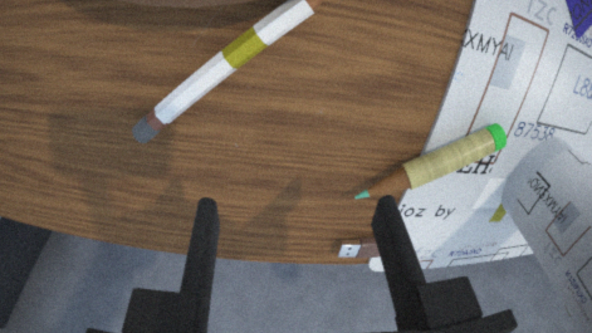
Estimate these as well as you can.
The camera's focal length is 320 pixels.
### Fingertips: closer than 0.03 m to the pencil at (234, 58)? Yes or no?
no

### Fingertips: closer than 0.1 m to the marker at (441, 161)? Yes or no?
yes

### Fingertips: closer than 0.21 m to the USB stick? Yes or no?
yes

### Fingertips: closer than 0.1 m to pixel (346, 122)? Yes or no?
yes

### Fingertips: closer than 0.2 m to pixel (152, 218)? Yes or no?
yes

